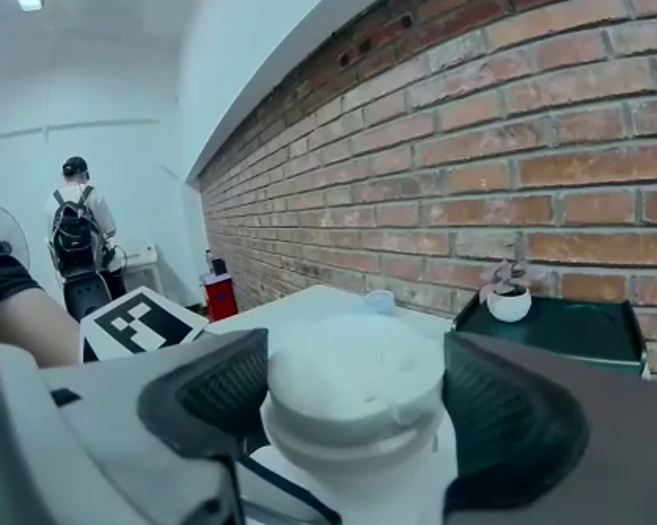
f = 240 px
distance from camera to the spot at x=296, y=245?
86.0 cm.
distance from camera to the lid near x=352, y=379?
8.3 cm.
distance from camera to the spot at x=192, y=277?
234.8 cm.
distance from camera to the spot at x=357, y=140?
50.4 cm.
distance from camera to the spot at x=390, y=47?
35.2 cm.
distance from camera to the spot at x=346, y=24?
37.6 cm.
